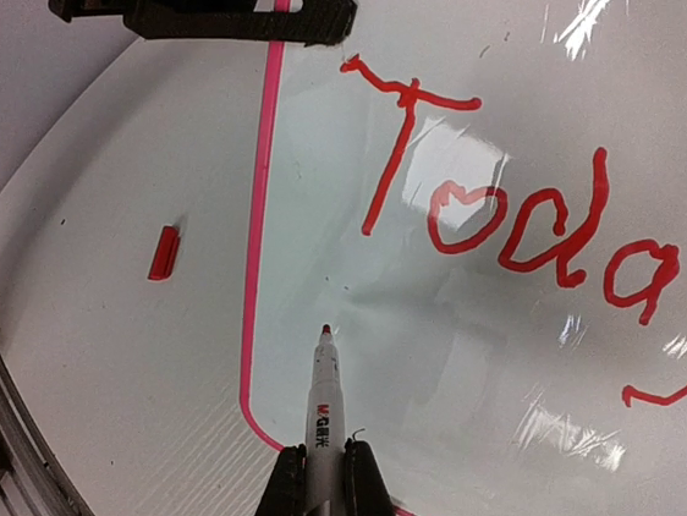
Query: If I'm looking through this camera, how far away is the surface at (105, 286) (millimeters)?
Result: 303 mm.
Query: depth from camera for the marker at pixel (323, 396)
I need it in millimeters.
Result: 109 mm.
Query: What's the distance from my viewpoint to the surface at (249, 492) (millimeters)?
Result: 234 mm.
